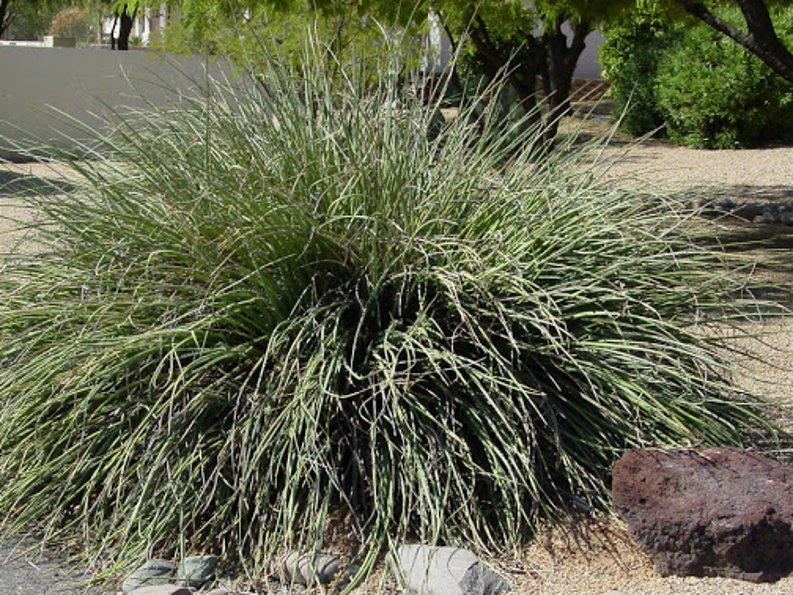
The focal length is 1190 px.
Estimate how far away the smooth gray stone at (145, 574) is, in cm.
410.2
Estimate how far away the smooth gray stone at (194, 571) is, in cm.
413.3
